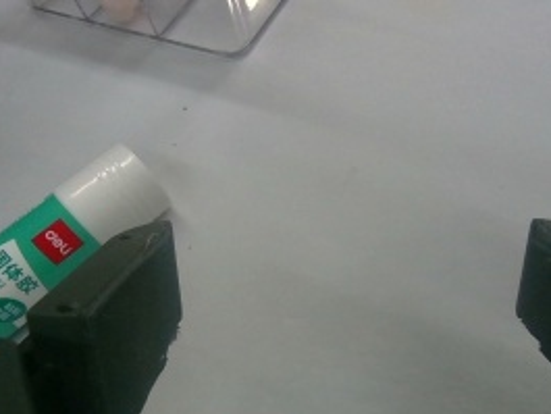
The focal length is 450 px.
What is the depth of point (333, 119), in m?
0.172
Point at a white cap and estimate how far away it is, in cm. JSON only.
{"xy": [115, 196], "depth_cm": 13.8}
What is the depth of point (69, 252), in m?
0.132
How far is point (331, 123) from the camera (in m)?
0.171
